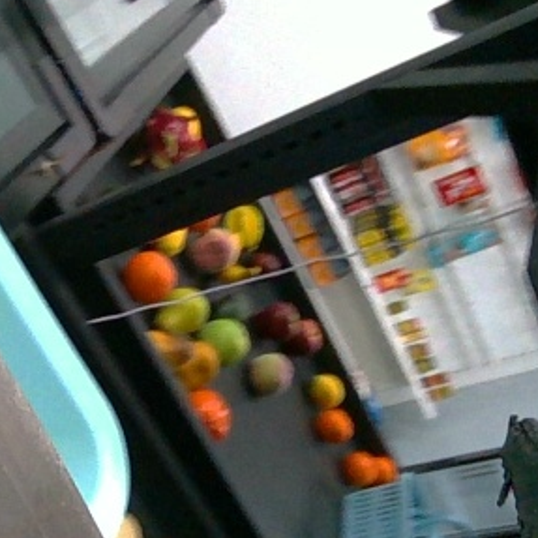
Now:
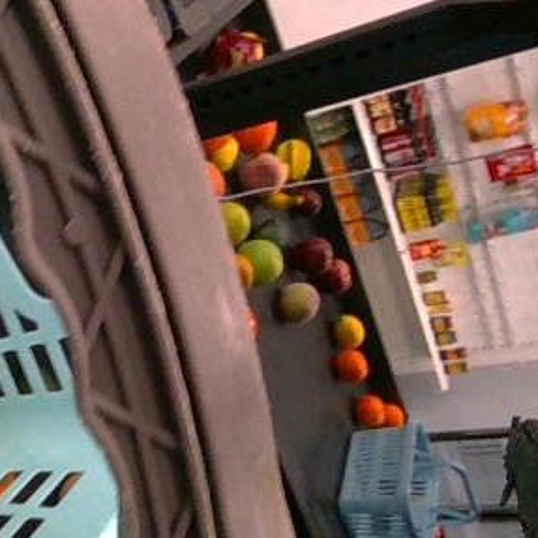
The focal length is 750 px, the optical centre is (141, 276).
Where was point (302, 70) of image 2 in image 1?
[232, 166]
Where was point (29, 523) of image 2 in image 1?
out of view
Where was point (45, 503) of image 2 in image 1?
out of view
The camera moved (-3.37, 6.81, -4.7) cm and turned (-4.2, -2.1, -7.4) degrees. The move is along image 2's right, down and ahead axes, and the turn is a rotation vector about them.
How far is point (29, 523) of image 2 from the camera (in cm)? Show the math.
Match in image 1: out of view, so can't triangulate
Depth ≈ 28.0 cm
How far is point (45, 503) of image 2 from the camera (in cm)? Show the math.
Match in image 1: out of view, so can't triangulate
Depth ≈ 29.1 cm
